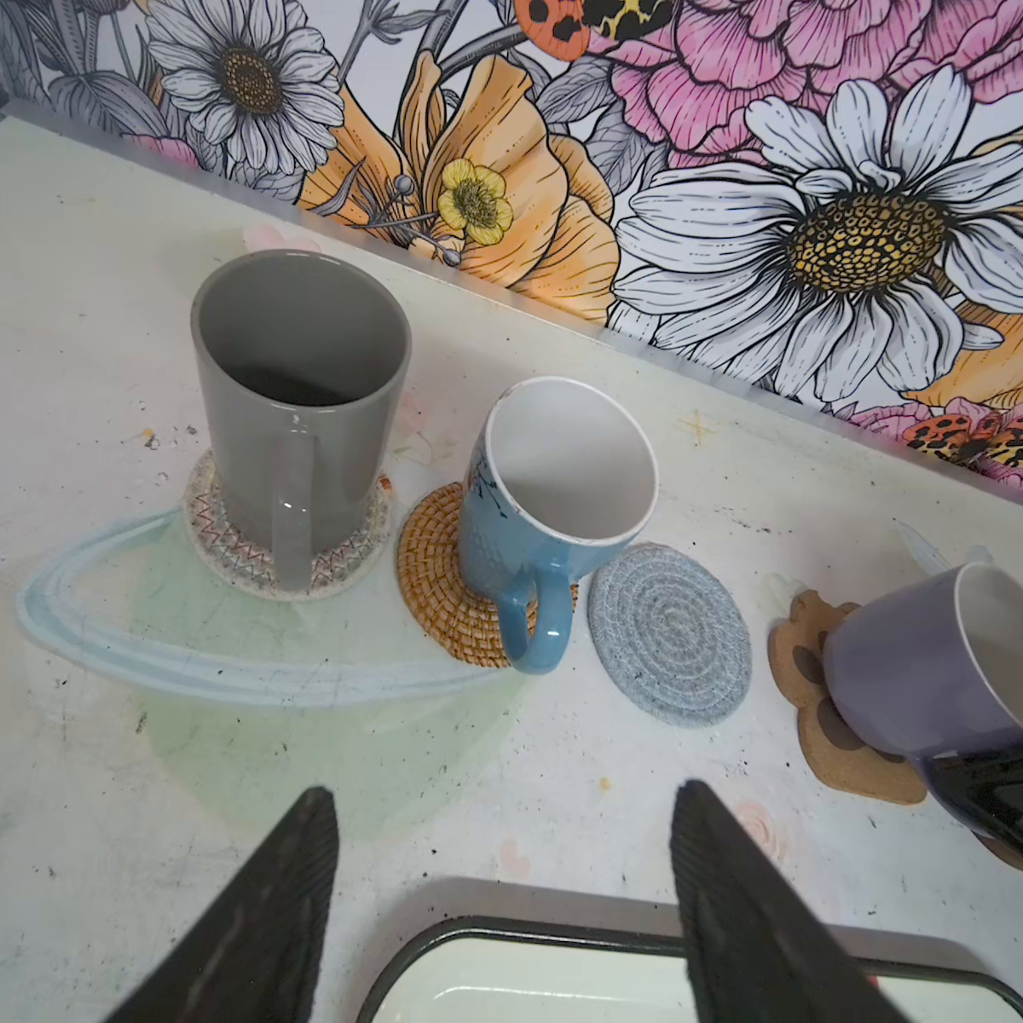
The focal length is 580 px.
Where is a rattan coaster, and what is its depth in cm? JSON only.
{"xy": [453, 612], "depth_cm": 31.1}
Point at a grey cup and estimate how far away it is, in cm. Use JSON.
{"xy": [299, 328], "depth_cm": 25.8}
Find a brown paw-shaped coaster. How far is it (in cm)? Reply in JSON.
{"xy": [856, 769], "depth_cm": 34.4}
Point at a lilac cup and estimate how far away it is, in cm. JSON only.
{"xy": [952, 673], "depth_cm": 27.7}
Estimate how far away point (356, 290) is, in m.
0.248
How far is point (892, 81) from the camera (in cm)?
34.9
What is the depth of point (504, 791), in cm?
27.8
